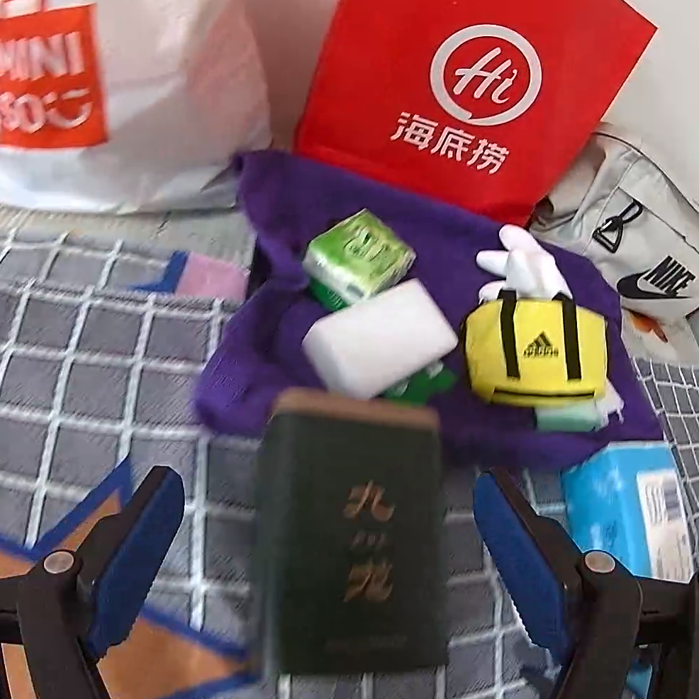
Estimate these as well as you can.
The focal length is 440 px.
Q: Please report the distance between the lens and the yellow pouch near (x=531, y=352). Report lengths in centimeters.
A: 28.6 centimeters.
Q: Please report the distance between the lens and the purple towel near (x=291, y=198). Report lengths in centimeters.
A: 30.8 centimeters.
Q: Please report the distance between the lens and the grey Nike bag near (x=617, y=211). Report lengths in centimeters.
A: 35.3 centimeters.
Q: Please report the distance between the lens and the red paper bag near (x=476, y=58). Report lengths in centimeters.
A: 23.9 centimeters.
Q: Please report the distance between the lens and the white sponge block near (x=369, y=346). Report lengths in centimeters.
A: 23.8 centimeters.
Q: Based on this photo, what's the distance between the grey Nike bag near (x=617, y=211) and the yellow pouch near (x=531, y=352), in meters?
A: 0.219 meters.
